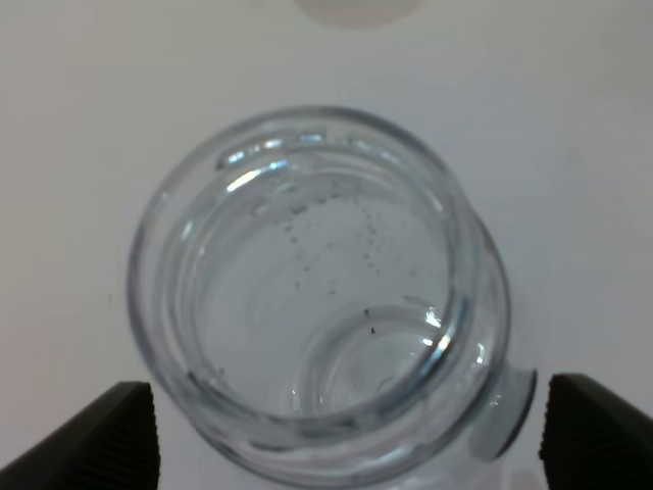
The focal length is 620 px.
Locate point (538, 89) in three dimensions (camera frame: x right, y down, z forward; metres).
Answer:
(0.072, -0.051, 0.212)

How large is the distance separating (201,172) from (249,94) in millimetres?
36

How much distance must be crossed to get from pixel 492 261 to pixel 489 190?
24mm

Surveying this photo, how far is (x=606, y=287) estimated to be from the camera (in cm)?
18.3

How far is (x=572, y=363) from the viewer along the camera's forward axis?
17.7cm

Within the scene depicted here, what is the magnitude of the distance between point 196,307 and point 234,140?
2.50 inches

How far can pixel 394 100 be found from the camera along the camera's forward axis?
221mm

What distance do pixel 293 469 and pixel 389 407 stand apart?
0.108ft

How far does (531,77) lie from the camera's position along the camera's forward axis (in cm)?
21.4

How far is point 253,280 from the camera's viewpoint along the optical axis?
20.7 centimetres

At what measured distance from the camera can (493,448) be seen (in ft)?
0.568

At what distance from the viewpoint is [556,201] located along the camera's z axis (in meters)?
0.195

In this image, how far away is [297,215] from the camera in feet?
0.697

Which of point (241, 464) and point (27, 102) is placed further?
point (27, 102)

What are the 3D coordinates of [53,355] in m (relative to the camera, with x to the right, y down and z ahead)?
(-0.091, 0.038, 0.209)

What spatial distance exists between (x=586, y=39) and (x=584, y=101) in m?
0.025

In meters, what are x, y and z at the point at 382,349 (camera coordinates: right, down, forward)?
(0.017, 0.033, 0.190)

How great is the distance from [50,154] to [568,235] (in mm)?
190

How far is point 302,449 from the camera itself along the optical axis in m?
0.182

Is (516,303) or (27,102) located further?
(27,102)
